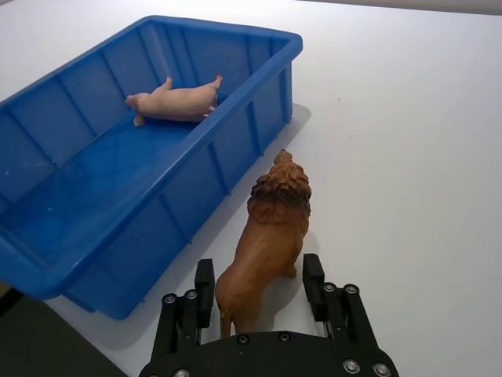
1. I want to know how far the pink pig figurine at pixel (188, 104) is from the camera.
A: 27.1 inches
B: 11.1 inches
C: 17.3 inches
B: 11.1 inches
